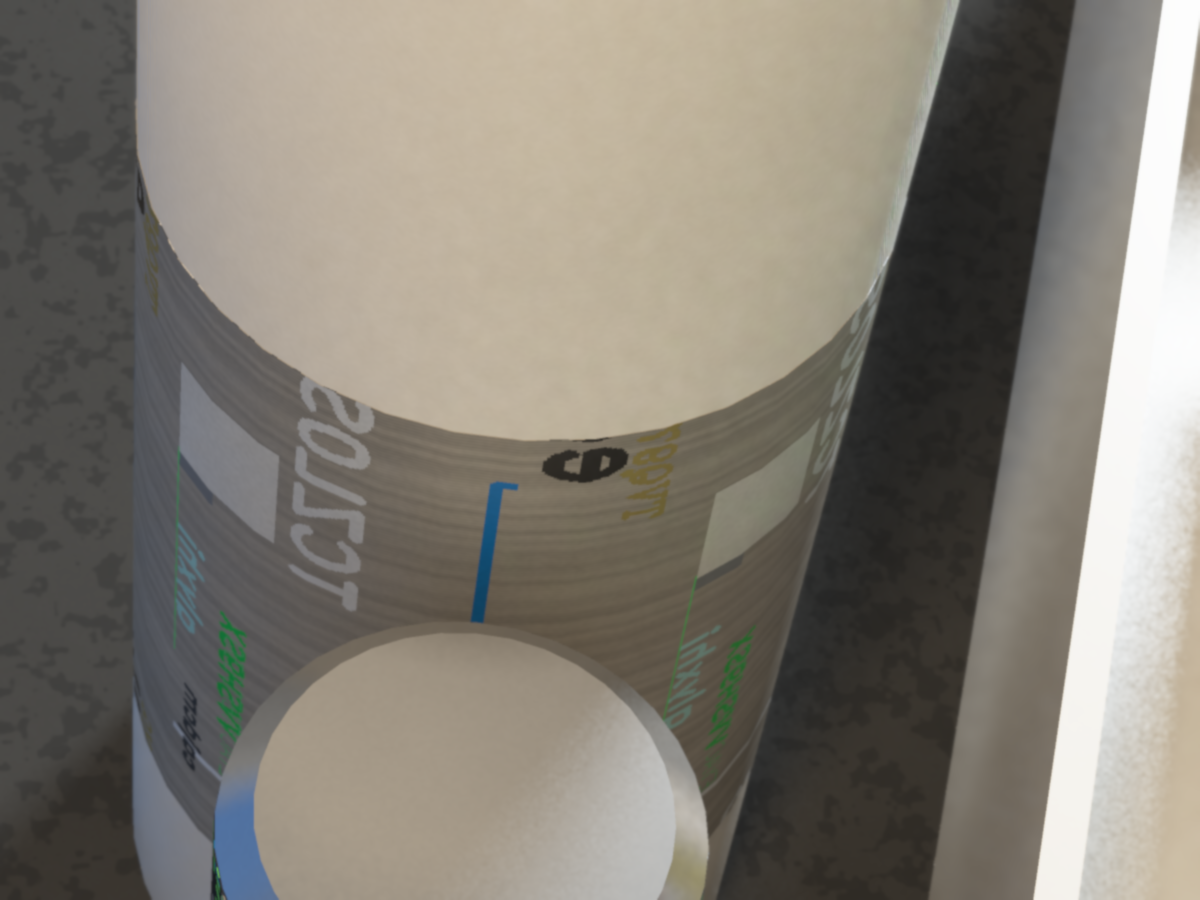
### Tell me the distance from the camera to the spot at (529, 396). (Unit: cm)
39.3 centimeters

### depth of the spot at (861, 327)
(Unit: cm)
42.2 centimeters

### Can you tell how far the spot at (73, 365) is from the camera in cm?
58.9 centimeters

### How much is the distance from the spot at (249, 706) to the spot at (529, 396) in cm?
8.6 centimeters

